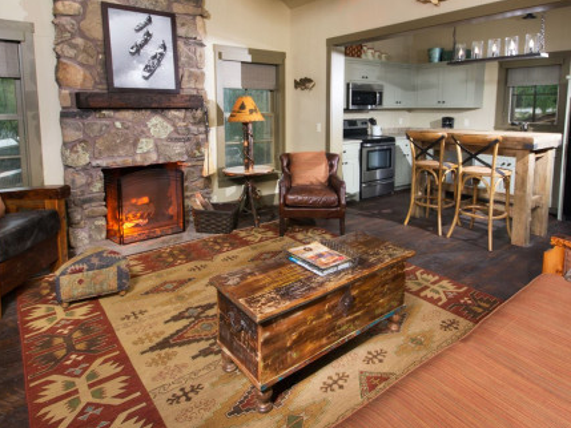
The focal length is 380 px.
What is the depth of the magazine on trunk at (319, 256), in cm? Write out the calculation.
Opposite edges: (287, 250), (351, 263)
True span ≈ 34.9 cm
Span in pixels = √((351 - 287)² + (263 - 250)²) = 65 px
Distance = focal length × true span / span in pixels = 380 × 34.9 / 65 = 204.0 cm
